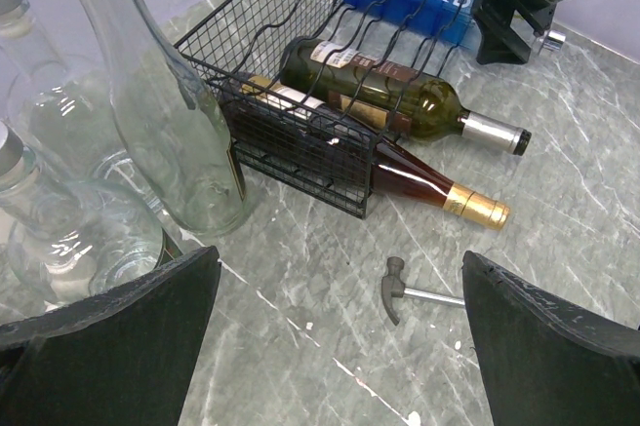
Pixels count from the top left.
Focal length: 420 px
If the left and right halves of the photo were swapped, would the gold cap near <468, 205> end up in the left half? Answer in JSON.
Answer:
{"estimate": "yes"}
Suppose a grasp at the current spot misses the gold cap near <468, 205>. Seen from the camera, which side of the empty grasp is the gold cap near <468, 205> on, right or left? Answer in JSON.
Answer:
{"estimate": "right"}
